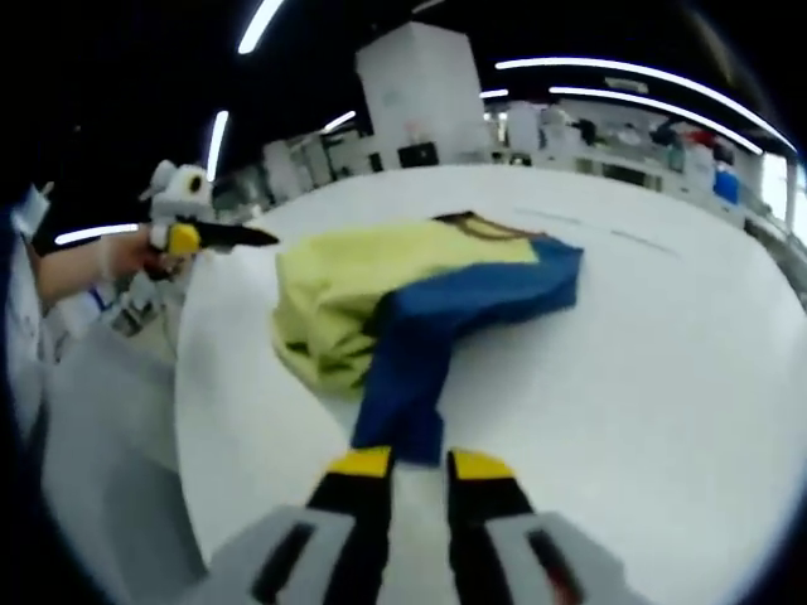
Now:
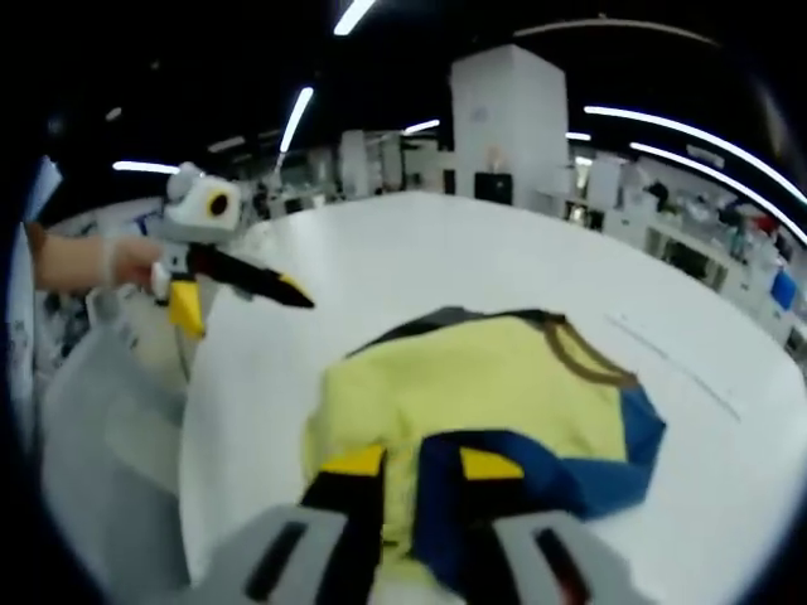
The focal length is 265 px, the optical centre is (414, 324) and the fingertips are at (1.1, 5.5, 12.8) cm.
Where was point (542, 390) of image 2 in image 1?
[456, 252]
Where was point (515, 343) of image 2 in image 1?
[428, 233]
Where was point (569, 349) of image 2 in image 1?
[478, 229]
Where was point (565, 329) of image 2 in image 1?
[474, 219]
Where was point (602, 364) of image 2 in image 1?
[510, 231]
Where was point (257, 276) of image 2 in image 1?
[232, 232]
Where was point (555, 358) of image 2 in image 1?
[466, 235]
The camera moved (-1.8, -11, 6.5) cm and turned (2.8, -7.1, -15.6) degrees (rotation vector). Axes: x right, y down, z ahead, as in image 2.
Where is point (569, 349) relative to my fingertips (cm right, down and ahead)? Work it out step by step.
In image 1: (478, 229)
Lens distortion: too large to triangulate
Depth ≈ 26.9 cm
Right of the camera ≈ 17.9 cm
Down from the camera ≈ 3.0 cm
From the fingertips = (right, down, depth) - fingertips = (17.9, 3.0, 26.9) - (1.1, 5.5, 12.8) = (16.8, -2.5, 14.1) cm
Between the fingers? no
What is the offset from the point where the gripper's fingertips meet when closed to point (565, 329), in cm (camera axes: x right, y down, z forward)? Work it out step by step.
In image 1: (474, 219)
Lens distortion: too large to triangulate
Depth ≈ 29.8 cm
Right of the camera ≈ 19.1 cm
Down from the camera ≈ 0.7 cm
From the fingertips = (right, down, depth) - fingertips = (19.1, 0.7, 29.8) - (1.1, 5.5, 12.8) = (18.0, -4.8, 17.0) cm
Between the fingers? no
